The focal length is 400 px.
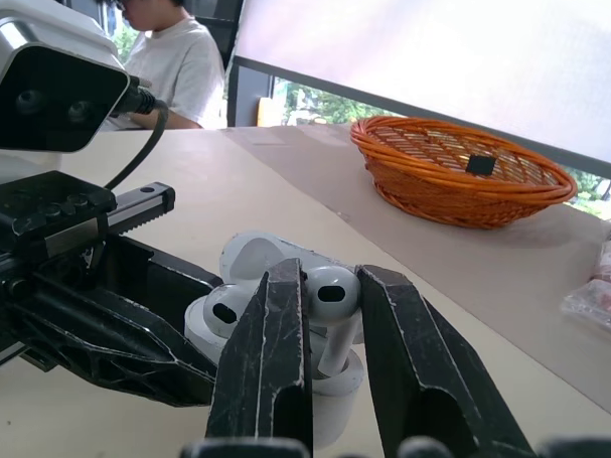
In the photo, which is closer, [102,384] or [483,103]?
[102,384]

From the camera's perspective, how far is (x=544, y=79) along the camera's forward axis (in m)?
0.688

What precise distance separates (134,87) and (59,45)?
0.047 meters

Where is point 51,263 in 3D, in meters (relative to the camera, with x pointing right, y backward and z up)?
(-0.076, -0.117, -0.010)

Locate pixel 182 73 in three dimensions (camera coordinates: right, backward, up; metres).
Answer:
(-0.329, -1.053, 0.415)

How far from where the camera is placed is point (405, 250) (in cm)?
36.9

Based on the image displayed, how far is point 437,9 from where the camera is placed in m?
0.808

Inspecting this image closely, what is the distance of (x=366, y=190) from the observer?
487mm

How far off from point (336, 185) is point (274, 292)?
421 mm

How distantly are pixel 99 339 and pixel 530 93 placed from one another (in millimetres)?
810

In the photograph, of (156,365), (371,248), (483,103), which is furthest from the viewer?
(483,103)

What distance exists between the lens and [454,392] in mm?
58

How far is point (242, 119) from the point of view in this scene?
1.361 meters

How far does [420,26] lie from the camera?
0.840 metres

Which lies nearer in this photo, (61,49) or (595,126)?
(61,49)

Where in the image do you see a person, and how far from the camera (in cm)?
[173, 61], 106.7 cm

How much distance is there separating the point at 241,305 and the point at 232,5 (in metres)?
1.253

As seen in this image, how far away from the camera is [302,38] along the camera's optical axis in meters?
1.082
